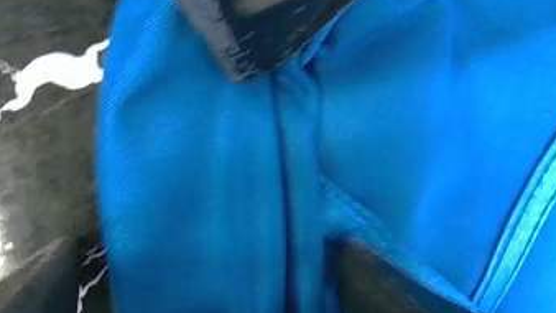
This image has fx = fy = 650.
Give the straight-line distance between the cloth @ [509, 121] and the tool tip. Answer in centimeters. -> 8.1 cm in a straight line.
